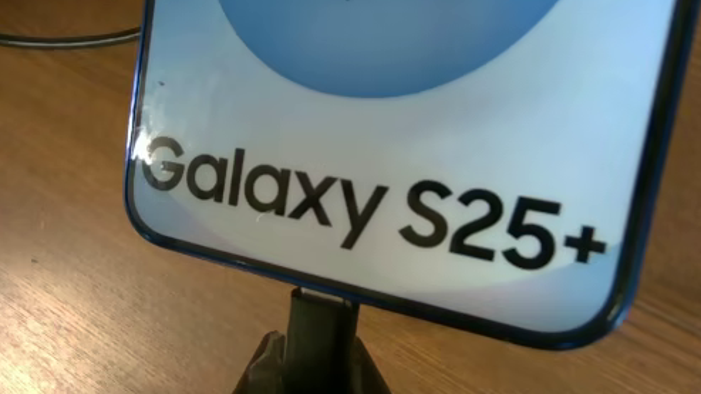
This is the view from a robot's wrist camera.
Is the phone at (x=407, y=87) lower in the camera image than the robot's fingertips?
No.
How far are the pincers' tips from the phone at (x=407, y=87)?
6 centimeters.
